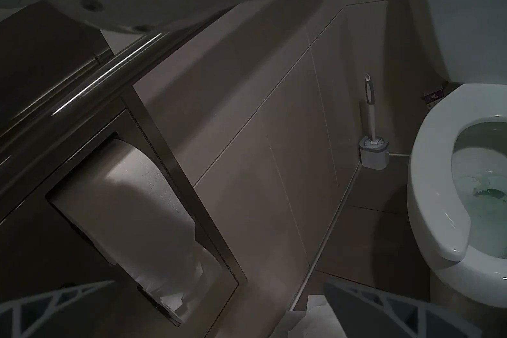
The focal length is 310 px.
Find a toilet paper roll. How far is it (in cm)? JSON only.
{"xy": [116, 196], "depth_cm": 37.9}
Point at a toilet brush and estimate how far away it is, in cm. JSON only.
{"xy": [374, 154], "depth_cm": 121.4}
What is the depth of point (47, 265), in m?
0.37
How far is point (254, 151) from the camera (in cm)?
68.0
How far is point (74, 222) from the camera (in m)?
0.36
